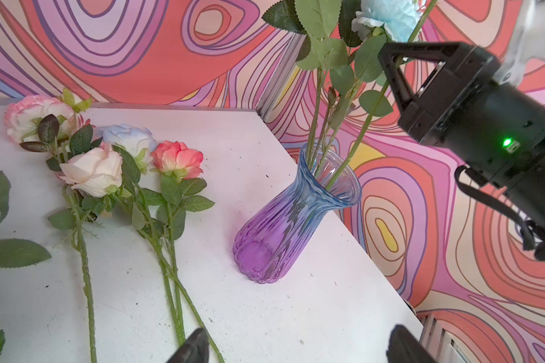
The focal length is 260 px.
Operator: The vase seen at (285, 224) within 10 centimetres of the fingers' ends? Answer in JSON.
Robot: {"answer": false}
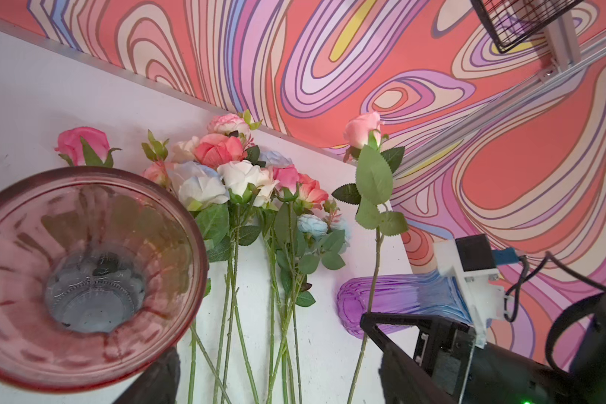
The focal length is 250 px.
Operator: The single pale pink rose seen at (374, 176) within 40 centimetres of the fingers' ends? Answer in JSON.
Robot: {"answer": true}
